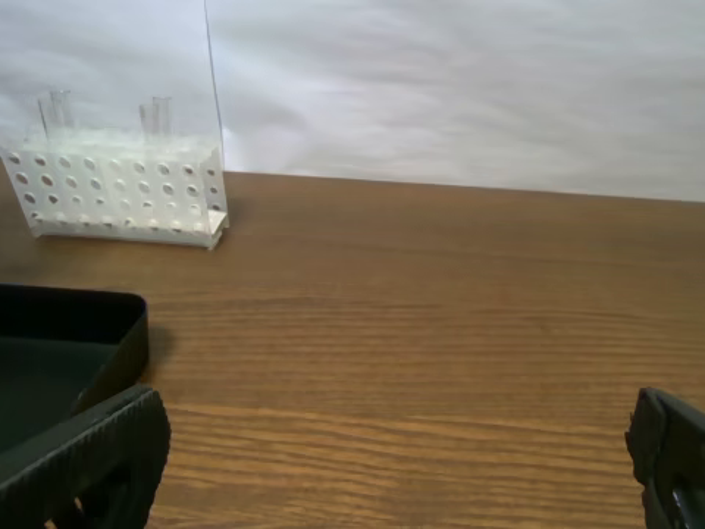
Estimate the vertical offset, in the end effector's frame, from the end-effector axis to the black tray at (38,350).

down 13.6 cm

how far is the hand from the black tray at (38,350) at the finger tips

roughly 34.7 cm

